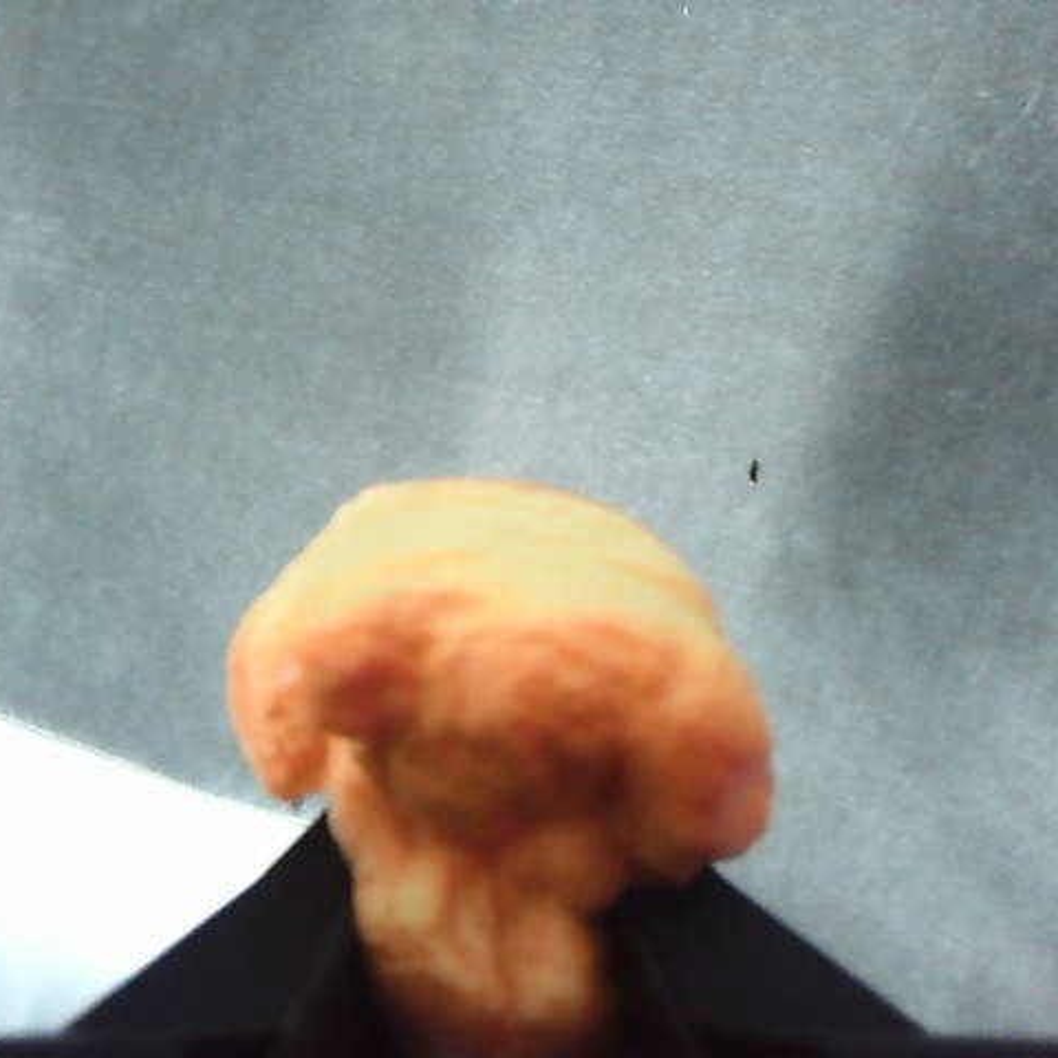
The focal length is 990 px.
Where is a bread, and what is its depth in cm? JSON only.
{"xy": [499, 706], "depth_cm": 7.8}
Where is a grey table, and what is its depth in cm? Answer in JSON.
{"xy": [422, 265], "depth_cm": 28.0}
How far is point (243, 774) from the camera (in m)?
0.306
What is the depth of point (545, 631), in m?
0.080
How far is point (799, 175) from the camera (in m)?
0.247
